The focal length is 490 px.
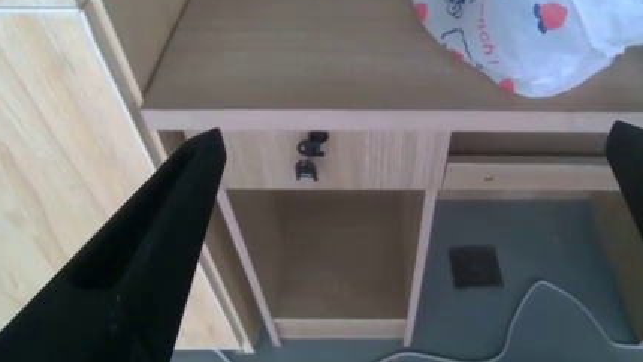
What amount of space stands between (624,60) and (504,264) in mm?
628

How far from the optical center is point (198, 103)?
47.3 cm

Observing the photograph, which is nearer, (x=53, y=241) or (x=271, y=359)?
(x=53, y=241)

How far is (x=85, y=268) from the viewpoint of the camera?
0.285 feet

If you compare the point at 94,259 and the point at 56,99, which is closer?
the point at 94,259

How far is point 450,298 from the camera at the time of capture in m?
0.990

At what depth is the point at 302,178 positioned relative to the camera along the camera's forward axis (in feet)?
1.777

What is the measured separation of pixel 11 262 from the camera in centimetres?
69.1

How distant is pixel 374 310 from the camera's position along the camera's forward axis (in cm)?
87.9

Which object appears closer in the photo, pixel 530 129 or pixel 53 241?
pixel 530 129

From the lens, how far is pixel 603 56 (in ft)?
1.296

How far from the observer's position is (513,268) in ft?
3.331

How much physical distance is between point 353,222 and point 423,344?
274mm

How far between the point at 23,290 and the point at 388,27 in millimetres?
641

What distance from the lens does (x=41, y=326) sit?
7.7cm

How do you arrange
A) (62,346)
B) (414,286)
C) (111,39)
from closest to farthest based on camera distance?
(62,346)
(111,39)
(414,286)

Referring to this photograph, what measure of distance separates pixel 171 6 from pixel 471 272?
782 mm

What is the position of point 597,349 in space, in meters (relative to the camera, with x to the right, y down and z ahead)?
(0.540, 0.331, 0.916)

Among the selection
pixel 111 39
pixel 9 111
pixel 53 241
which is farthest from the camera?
pixel 53 241

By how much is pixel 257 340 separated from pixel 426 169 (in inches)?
22.68

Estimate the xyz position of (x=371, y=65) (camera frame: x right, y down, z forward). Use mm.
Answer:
(52, -118, 494)

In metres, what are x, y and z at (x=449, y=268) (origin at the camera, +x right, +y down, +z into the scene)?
(0.273, 0.188, 1.024)

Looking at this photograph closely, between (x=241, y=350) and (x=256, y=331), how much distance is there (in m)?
0.046
